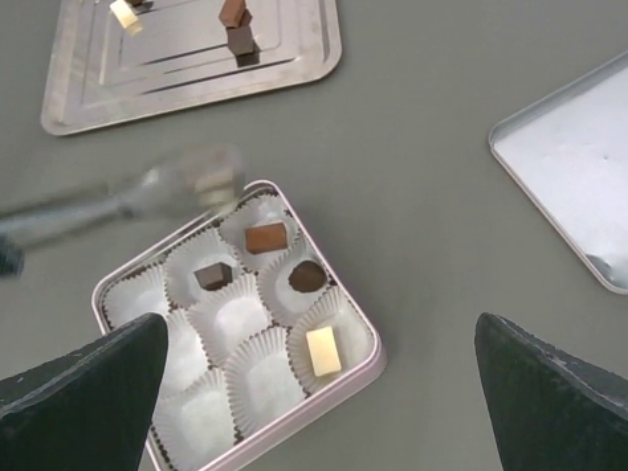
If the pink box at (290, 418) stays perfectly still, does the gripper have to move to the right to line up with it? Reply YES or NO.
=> NO
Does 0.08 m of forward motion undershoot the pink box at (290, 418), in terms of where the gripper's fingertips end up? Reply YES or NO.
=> NO
